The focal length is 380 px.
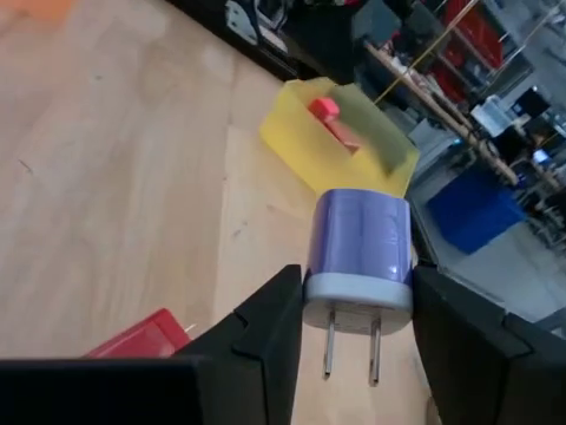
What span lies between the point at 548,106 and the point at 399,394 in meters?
5.554

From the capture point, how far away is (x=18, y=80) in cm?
28.1

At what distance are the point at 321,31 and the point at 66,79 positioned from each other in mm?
202

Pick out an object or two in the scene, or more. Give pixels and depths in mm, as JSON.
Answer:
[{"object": "plug", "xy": [360, 249], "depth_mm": 96}]

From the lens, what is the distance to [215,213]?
0.319 m

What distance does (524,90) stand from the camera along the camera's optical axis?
15.146ft

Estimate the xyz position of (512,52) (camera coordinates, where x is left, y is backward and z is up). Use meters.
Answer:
(-2.900, -4.554, 2.027)

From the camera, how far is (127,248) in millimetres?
249

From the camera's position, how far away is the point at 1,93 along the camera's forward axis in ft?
0.870

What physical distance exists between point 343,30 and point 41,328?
0.250m

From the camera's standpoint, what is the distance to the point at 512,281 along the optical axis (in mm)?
3668

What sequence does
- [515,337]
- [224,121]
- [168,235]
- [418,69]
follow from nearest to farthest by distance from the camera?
1. [515,337]
2. [168,235]
3. [224,121]
4. [418,69]

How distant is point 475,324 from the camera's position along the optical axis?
0.066m

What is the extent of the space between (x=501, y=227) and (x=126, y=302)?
137.89 inches

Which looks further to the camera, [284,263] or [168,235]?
[284,263]

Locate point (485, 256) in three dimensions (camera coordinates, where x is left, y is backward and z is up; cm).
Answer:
(-200.2, -359.7, -43.8)

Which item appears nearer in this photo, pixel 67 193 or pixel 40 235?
pixel 40 235

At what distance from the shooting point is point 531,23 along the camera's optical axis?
441.2cm
